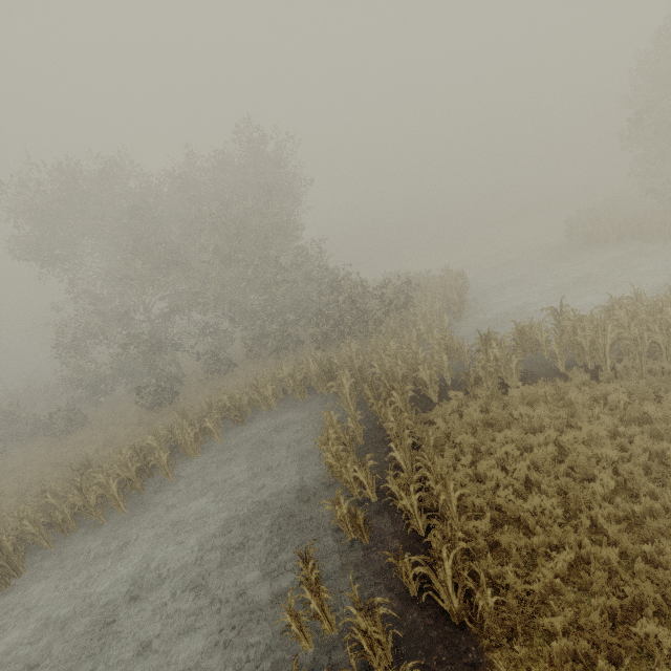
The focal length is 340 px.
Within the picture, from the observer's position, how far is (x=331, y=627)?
6.39 metres

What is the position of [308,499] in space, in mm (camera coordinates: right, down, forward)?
(-808, 4959, 10141)

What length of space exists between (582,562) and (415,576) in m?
3.07

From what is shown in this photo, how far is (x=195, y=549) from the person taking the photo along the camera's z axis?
32.1ft

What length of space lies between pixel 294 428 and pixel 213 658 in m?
8.26

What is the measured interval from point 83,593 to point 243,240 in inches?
736

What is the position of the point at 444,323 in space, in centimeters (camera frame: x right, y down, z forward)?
(552, -61, 1706)

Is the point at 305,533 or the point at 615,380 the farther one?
the point at 615,380

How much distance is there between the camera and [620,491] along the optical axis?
23.3 feet

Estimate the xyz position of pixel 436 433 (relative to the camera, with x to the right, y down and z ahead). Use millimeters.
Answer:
(3086, 2990, 10234)

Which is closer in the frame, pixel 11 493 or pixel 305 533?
pixel 305 533

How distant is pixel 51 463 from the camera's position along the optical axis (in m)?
18.4

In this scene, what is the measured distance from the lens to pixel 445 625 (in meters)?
5.93

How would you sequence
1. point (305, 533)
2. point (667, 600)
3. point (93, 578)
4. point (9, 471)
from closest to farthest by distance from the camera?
point (667, 600), point (305, 533), point (93, 578), point (9, 471)

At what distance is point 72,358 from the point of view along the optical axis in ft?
77.6

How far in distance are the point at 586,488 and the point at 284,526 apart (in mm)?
7446

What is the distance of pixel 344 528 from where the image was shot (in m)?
8.00

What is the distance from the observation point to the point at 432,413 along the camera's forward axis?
1127 cm

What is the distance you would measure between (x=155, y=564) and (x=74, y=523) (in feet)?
16.8

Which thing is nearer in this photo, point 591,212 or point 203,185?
point 203,185

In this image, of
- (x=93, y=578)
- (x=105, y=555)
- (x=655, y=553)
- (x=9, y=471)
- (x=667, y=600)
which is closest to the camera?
(x=667, y=600)

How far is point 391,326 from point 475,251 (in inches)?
1233

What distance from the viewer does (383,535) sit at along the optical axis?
26.6ft
